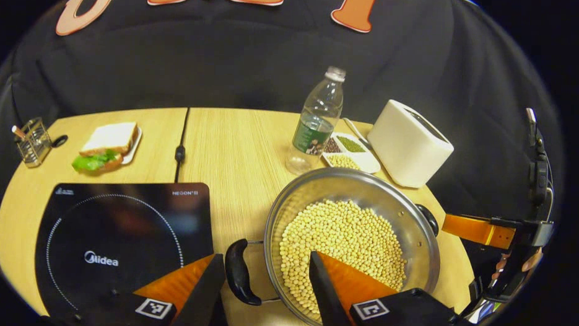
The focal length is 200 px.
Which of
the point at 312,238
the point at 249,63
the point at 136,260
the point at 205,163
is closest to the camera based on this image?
the point at 136,260

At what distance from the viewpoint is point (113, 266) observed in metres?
0.111

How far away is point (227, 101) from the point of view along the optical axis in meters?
0.533

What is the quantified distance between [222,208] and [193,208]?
2.73 inches

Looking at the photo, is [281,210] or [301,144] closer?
[281,210]

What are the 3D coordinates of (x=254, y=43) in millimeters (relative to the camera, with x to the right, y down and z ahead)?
(-78, -359, 423)

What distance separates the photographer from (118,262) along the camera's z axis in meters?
0.118

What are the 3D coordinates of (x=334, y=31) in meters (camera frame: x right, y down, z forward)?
(0.144, -0.427, 0.435)

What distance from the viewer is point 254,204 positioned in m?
0.299

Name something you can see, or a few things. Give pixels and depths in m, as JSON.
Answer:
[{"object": "wooden table", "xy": [239, 150], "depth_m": 0.391}, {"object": "induction cooktop", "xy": [115, 237], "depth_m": 0.138}]

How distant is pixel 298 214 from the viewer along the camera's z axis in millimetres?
281

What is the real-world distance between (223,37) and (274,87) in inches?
8.94

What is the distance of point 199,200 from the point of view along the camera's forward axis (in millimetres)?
223

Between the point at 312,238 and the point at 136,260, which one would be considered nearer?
the point at 136,260

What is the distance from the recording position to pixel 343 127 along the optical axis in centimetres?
57.3

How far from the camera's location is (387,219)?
0.306 metres

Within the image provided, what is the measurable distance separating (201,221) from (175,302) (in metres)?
0.147

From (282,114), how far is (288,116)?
23 mm
